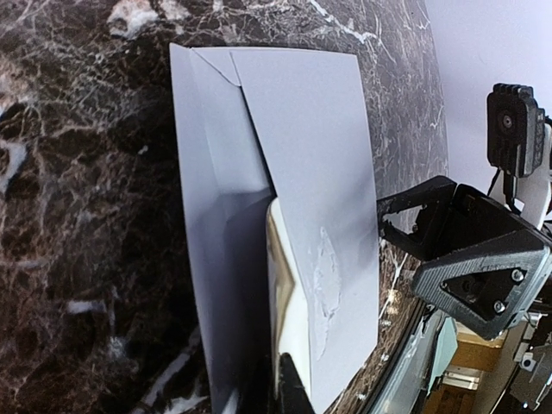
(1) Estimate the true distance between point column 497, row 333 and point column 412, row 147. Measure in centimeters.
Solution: Looks like 21.5 cm.
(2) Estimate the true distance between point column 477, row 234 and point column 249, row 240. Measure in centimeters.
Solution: Looks like 15.9 cm.
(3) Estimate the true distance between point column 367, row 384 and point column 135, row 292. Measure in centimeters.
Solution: Looks like 26.8 cm.
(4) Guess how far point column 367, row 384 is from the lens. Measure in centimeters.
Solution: About 25.0 cm from the camera.
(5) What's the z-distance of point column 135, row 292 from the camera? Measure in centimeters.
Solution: About 7.7 cm.
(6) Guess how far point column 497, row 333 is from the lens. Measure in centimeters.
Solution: Approximately 12.5 cm.
